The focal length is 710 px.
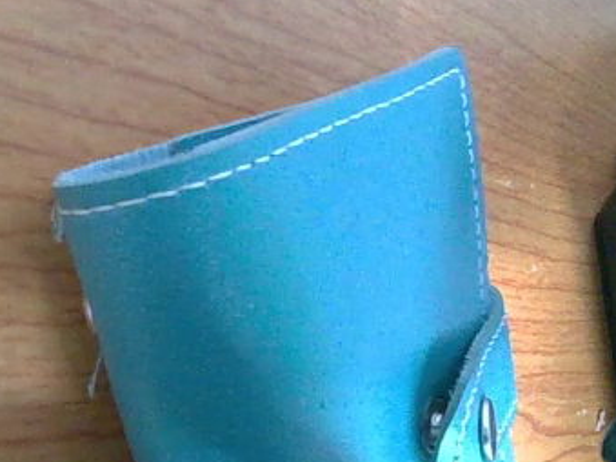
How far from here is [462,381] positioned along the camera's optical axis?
0.343ft

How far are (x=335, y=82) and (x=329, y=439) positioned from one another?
60 millimetres

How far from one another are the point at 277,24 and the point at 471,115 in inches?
1.25

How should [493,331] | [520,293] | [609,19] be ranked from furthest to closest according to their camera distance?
[609,19] > [520,293] > [493,331]

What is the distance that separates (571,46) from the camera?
191 mm

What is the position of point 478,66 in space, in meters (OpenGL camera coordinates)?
(0.035, 0.034, -0.155)

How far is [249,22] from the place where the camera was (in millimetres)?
105

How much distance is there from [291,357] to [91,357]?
0.084 ft

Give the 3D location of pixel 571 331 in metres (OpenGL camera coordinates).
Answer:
(0.074, -0.029, -0.204)

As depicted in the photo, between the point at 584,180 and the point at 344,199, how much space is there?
0.455ft

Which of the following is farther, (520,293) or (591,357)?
(591,357)

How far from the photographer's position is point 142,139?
0.09 meters

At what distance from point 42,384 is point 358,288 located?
4.0 centimetres

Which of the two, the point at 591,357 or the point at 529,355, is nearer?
the point at 529,355

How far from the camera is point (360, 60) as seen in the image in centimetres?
12.5

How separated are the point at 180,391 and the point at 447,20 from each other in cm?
9.9

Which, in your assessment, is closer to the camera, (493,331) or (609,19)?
(493,331)

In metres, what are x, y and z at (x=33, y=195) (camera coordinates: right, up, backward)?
(-0.031, 0.004, -0.080)

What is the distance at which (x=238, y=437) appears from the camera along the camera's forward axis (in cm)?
7.9

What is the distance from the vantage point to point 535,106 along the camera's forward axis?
0.580ft

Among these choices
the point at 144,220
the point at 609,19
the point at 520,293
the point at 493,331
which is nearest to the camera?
the point at 144,220

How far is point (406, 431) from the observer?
0.10m

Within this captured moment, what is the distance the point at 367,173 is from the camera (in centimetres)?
8.9
